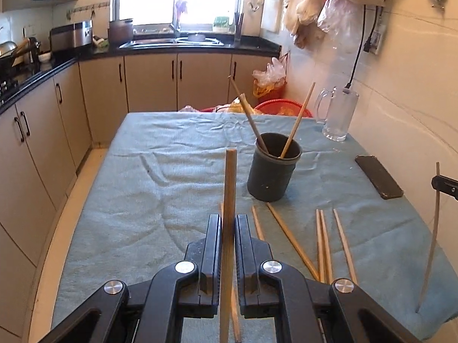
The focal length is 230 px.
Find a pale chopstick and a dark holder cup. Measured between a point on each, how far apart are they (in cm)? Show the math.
Pale chopstick: pixel (340, 229), depth ≈ 36.9 cm
Dark holder cup: pixel (271, 173), depth ≈ 37.8 cm
Gap in the image plane ≈ 16.5 cm
Depth gap = 37.8 - 36.9 = 0.9 cm
Distance = √(gap in the image plane² + depth gap²) = √(16.5² + 0.9²) = 16.5 cm
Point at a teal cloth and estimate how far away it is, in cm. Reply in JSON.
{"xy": [155, 191], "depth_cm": 40.7}
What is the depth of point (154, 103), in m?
1.58
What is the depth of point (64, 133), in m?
1.19
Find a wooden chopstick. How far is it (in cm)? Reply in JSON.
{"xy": [277, 217], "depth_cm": 38.4}
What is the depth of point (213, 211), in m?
0.39
